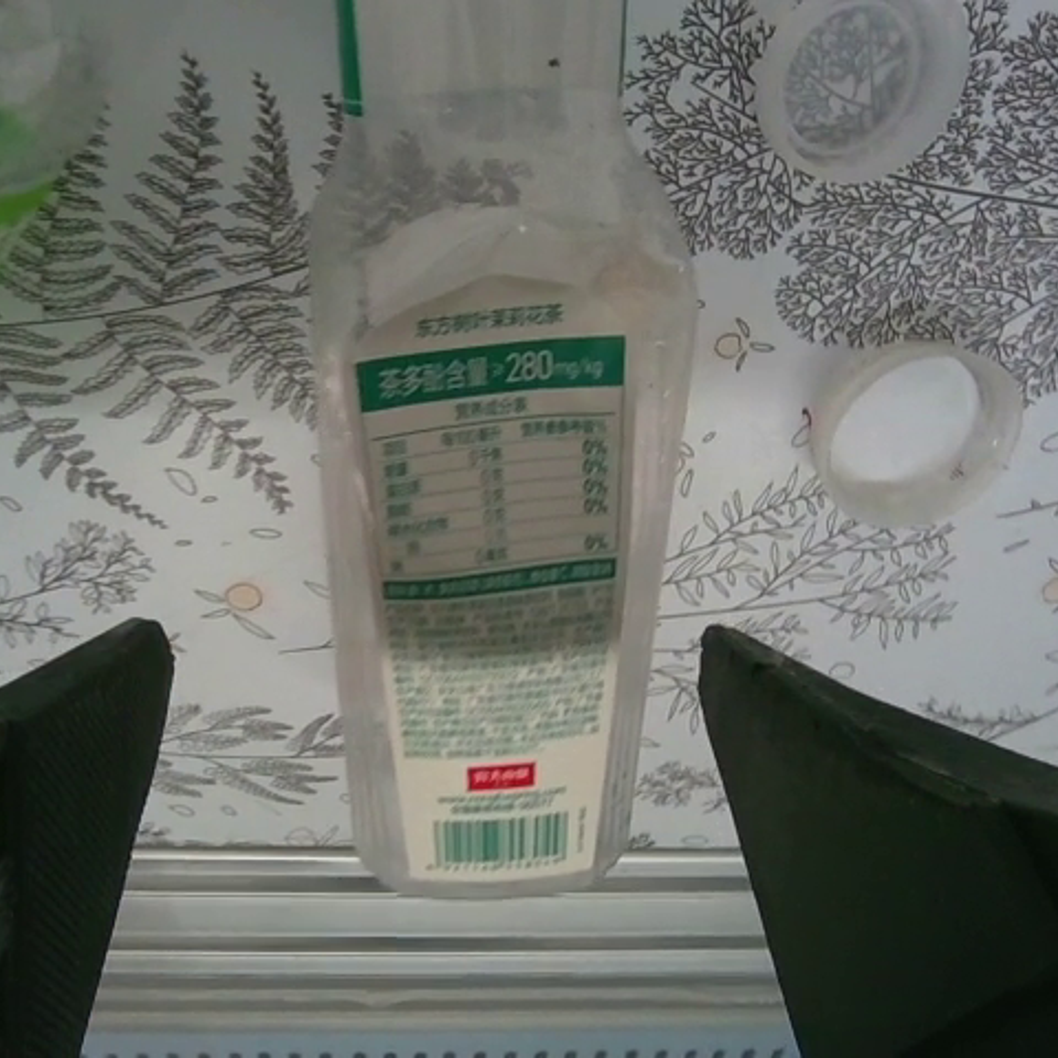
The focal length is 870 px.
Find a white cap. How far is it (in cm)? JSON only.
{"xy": [860, 78], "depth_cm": 15.7}
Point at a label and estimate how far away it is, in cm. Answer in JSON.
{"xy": [492, 439], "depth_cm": 12.9}
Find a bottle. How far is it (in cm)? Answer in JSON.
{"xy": [503, 287], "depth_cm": 12.1}
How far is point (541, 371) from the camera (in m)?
0.126
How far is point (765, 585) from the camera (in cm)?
21.3
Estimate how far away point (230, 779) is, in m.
0.241
